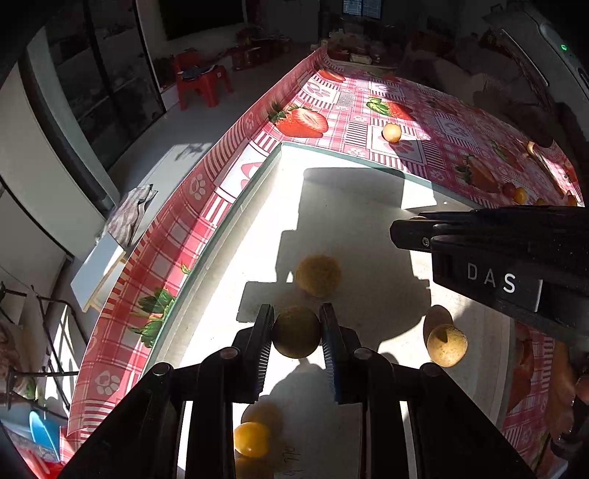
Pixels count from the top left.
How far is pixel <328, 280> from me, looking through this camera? It's about 5.1 in away.
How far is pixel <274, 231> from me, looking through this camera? It's about 6.5 in away.
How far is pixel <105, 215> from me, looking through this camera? It's about 35.6 in away.
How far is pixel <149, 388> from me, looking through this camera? It's about 2.0 in away.
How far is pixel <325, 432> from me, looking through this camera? It's about 3.9 in away.
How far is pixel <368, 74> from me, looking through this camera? It's about 15.7 in away.
